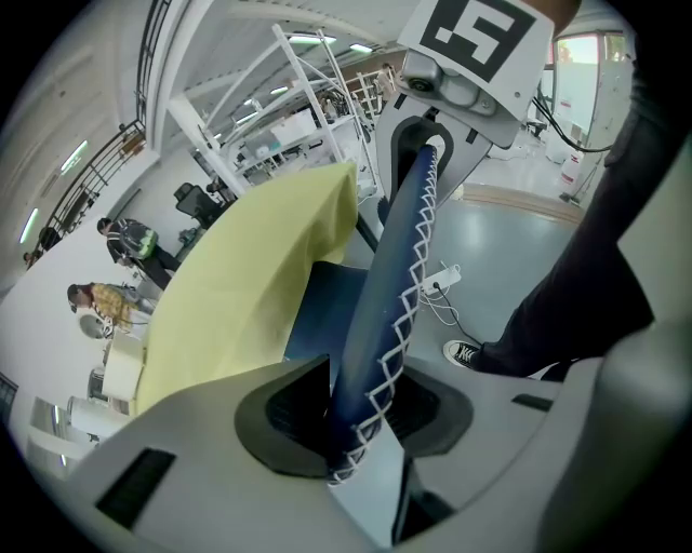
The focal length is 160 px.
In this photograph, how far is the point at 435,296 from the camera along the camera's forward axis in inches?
32.94

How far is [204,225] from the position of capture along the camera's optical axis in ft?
6.108

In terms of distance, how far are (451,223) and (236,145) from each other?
2987mm

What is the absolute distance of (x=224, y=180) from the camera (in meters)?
2.127

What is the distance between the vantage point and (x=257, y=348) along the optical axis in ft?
0.768

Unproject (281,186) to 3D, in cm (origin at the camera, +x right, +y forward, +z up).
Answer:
(-23.2, 50.5, 30.0)

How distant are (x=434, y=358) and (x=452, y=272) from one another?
48.4cm

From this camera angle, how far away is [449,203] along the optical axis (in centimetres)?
122.0

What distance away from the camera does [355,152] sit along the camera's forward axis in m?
1.579

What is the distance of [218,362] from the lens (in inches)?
7.35

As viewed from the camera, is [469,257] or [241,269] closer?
[241,269]

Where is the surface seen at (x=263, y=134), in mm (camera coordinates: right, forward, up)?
(-974, 1403, 1582)

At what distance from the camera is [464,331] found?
69.7cm

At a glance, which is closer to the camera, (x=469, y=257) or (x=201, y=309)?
(x=201, y=309)

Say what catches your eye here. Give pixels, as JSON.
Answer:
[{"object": "white-stitched backrest", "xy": [394, 280]}]

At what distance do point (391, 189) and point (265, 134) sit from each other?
2.191 meters

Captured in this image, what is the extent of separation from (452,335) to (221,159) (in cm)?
345.4

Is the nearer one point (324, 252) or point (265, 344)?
point (265, 344)
